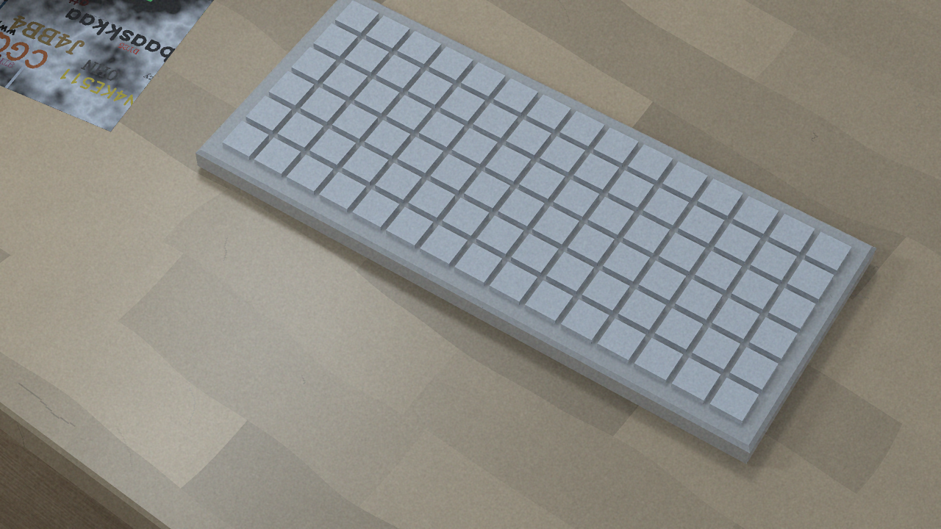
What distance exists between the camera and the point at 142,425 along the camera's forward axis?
0.781 metres

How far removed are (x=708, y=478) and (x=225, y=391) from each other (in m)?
0.218

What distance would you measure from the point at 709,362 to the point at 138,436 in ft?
0.837

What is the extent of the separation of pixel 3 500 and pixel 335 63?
967 mm

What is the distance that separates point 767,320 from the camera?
31.46 inches

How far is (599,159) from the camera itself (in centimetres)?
84.9

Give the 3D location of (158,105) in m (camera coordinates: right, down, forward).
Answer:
(-0.156, -0.080, 0.885)

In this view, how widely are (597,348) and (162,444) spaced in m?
0.197

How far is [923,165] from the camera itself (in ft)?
2.865

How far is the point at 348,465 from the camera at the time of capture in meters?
0.772

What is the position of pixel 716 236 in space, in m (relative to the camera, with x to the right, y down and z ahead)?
(0.115, -0.013, 0.829)

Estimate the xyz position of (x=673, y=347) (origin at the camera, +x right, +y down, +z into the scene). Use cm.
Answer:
(9.1, 3.7, 79.4)

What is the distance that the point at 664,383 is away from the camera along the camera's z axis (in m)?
0.783

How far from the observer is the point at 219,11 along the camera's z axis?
3.022ft

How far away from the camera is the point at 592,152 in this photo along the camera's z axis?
856mm

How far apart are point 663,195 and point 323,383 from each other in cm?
18.5

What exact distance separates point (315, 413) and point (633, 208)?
180 mm

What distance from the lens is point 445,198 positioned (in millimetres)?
834
